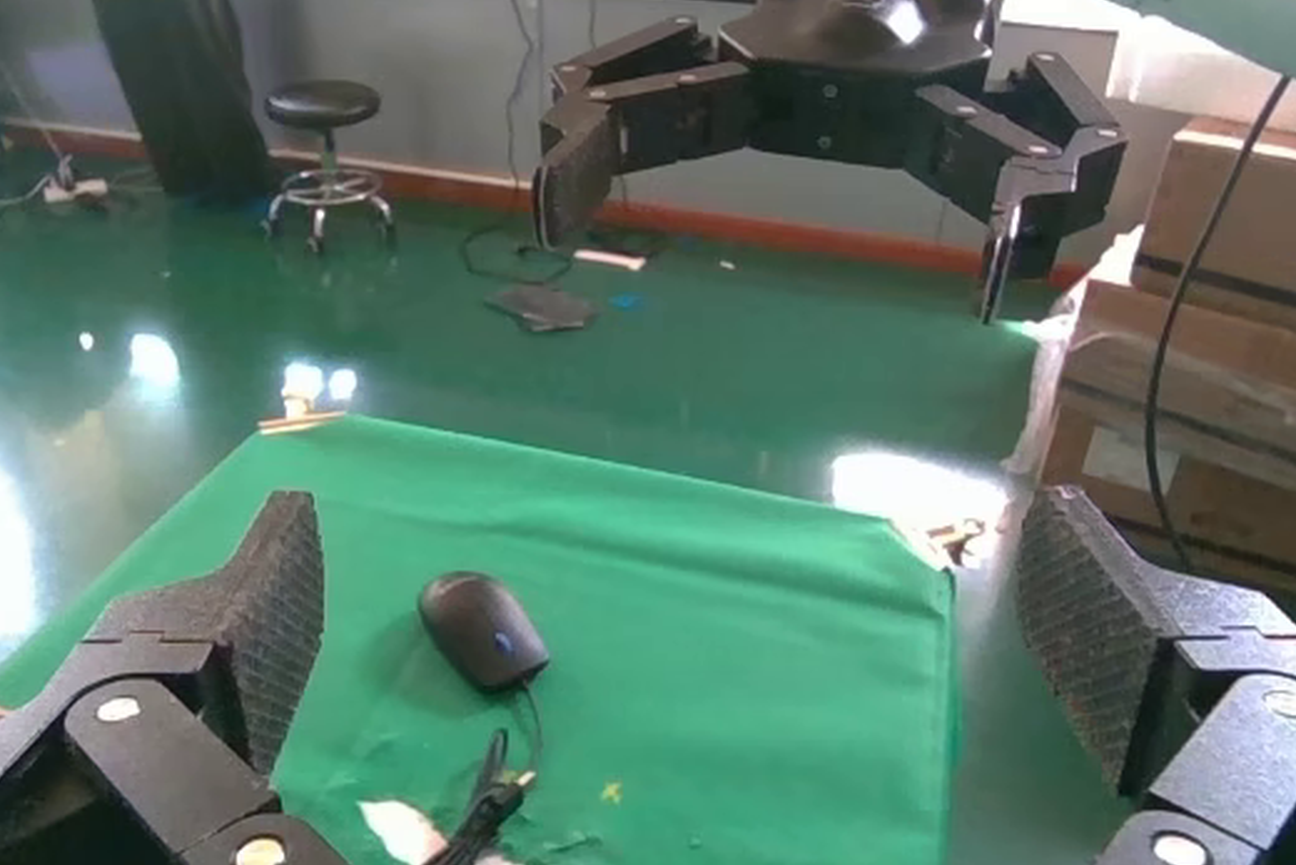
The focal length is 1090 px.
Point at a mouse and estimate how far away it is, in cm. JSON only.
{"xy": [482, 626], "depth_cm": 69.5}
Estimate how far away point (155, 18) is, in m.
2.915
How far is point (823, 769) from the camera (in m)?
0.643
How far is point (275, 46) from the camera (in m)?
3.393
